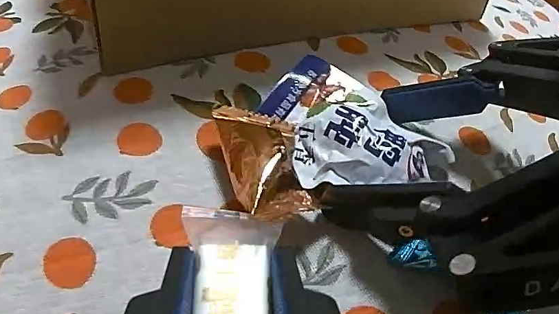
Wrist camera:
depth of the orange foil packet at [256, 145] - 16.8 cm
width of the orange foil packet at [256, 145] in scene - 2.7 cm
